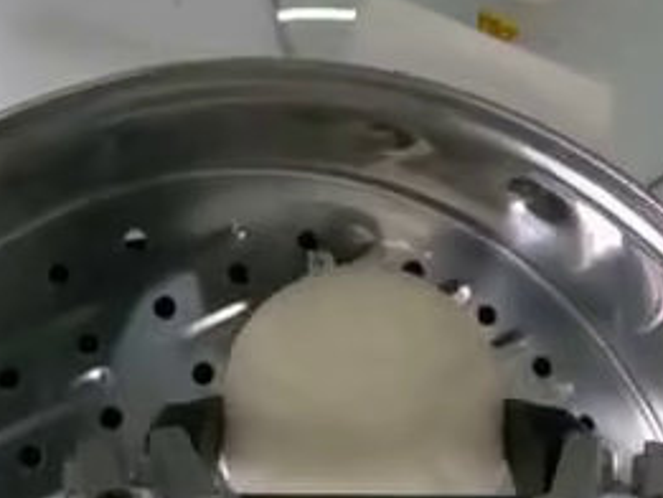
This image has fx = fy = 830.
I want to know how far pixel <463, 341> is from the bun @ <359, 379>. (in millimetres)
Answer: 31 millimetres
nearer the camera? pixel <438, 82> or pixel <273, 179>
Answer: Pixel <438, 82>
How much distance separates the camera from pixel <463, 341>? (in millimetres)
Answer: 234 millimetres
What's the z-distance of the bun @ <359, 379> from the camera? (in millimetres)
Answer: 228 millimetres
